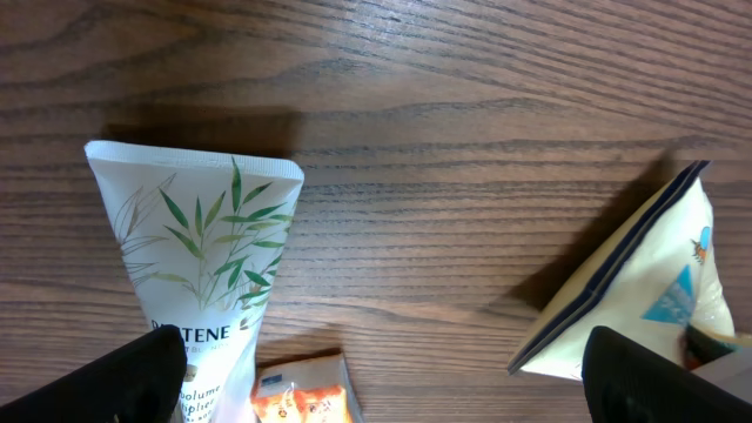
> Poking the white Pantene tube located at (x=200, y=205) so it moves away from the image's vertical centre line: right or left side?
right
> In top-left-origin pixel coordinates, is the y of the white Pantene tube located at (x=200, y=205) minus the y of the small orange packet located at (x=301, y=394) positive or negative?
negative
